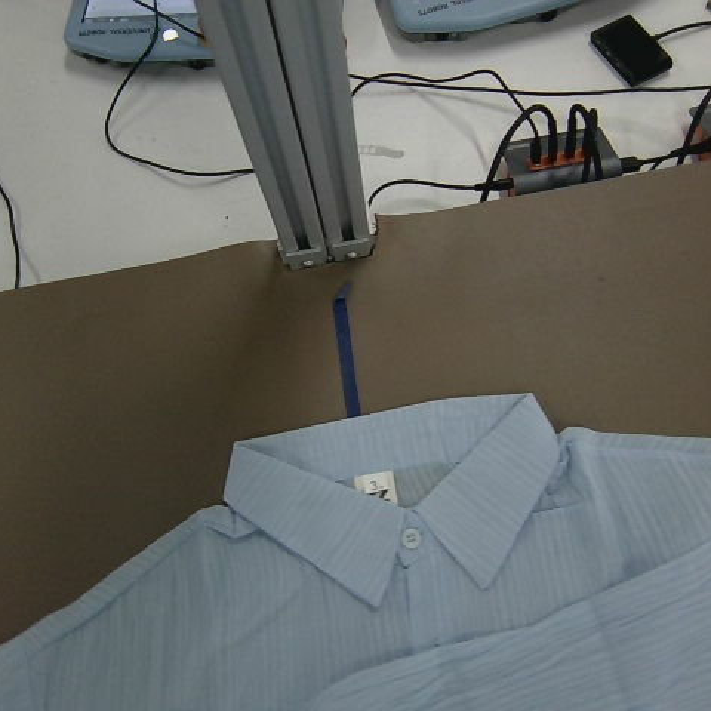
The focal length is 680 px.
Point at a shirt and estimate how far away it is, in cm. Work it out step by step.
Pixel: (298, 585)
Endpoints: (315, 427), (398, 658)
Span in the image = sqrt((398 - 315)^2 + (658 - 427)^2) = 245 px
Physical span: about 15.6 cm
Depth = focal length * physical span / span in the image = 680 * 15.6 / 245 = 43.3 cm
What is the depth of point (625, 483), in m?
0.442
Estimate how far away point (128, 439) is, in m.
0.484
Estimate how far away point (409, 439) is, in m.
0.462
